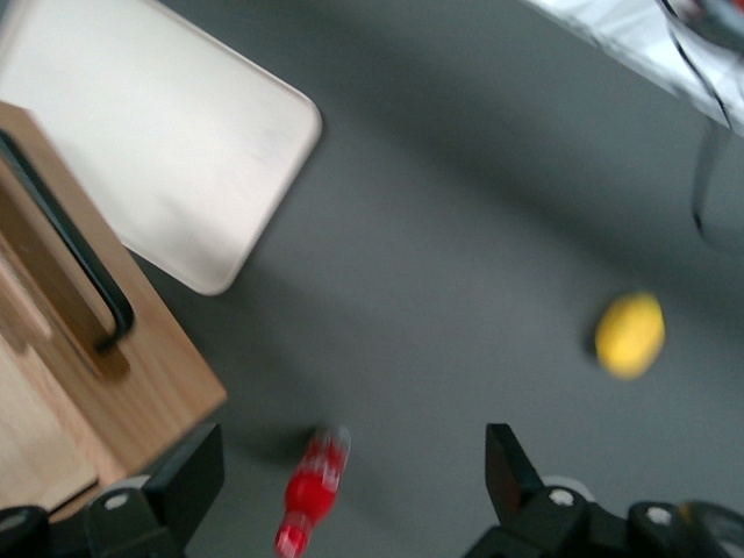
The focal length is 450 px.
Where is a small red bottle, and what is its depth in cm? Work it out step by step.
Pixel: (312, 489)
Endpoints: (287, 485), (334, 501)
Size in pixels = √((334 - 287)² + (501 - 485)²) = 50 px
Physical size ≈ 5.3 cm
Distance from the camera = focal length · physical size / size in pixels = 450 · 5.3 / 50 = 47.7 cm
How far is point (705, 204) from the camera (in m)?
0.513
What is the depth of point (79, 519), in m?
0.098
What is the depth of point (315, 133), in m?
0.530
